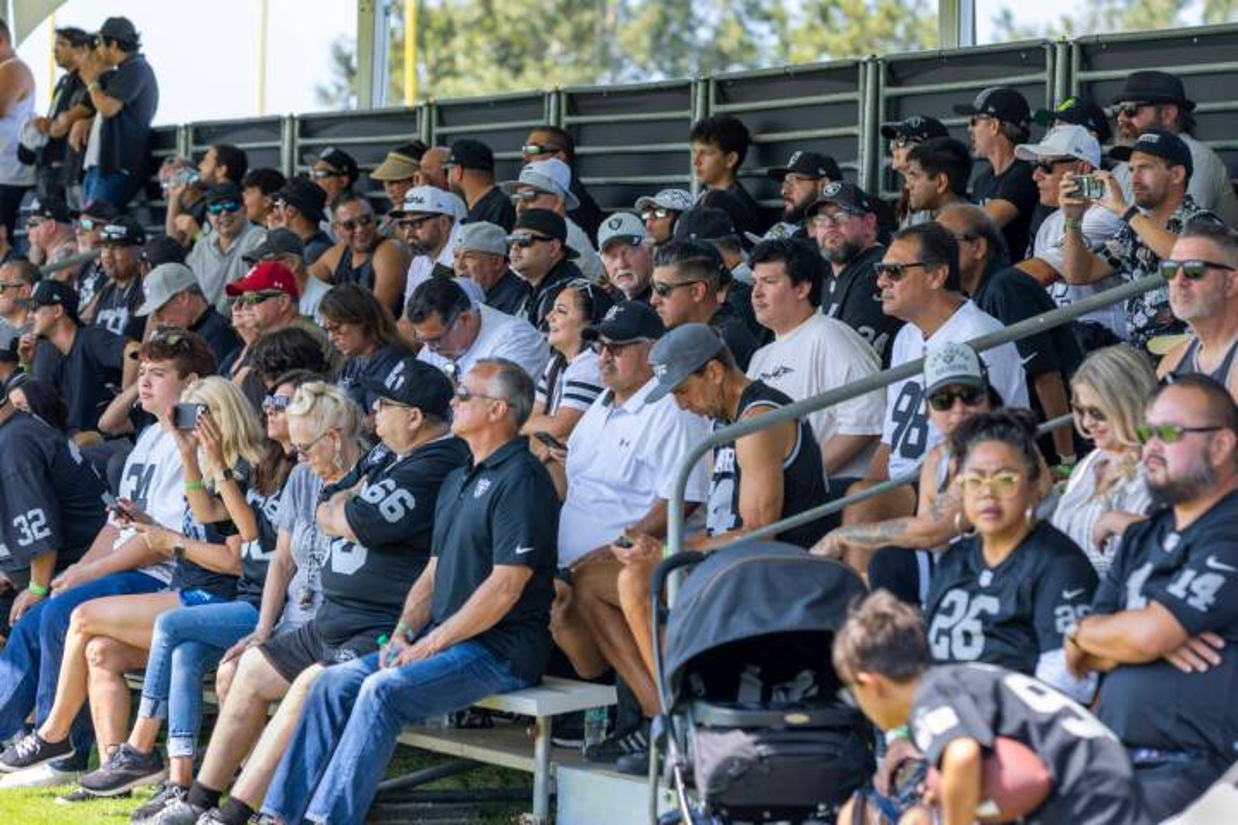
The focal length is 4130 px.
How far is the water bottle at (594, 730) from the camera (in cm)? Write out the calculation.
Opposite edges: (595, 708), (596, 744)
True size: about 13.3 cm
Size in pixels = sqrt((596 - 595)^2 + (744 - 708)^2) = 36 px
Distance = focal length * true size / size in pixels = 4130 * 13.3 / 36 = 1525.8 cm
